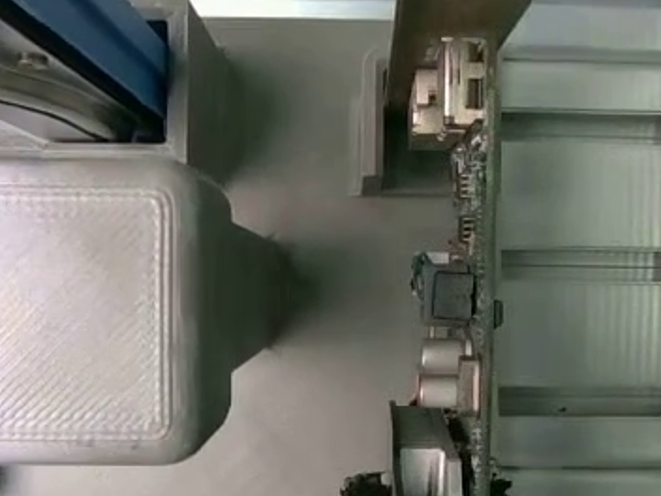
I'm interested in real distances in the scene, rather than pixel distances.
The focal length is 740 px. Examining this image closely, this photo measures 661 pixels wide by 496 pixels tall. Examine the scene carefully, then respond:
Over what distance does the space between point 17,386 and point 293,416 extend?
145 mm

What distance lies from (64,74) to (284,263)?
0.300ft

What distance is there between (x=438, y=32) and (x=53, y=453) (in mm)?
94

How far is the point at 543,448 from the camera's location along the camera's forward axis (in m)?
0.208

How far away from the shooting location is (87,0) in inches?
4.94

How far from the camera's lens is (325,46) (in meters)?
0.210

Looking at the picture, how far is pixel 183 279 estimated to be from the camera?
6.8cm

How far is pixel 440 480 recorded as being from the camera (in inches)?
4.88

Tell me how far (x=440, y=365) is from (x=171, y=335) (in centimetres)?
8.4

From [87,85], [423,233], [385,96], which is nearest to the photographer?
[87,85]

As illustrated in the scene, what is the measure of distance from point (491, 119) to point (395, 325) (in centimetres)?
9.2

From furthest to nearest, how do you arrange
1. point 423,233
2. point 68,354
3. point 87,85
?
point 423,233
point 87,85
point 68,354

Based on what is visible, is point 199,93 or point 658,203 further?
point 658,203

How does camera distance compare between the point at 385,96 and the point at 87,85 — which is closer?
the point at 87,85

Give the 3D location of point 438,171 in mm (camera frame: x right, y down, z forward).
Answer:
(29, -20, 199)

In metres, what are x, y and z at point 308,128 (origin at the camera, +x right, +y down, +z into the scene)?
(-0.006, -0.033, 0.209)

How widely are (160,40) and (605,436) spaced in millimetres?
159

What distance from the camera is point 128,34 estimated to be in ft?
0.485

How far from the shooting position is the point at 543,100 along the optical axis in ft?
0.694

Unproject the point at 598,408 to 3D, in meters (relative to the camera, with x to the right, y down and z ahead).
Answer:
(0.078, 0.047, 0.208)

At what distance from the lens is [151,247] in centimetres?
6.8

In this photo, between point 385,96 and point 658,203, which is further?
point 658,203

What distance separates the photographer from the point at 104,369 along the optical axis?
0.220 feet
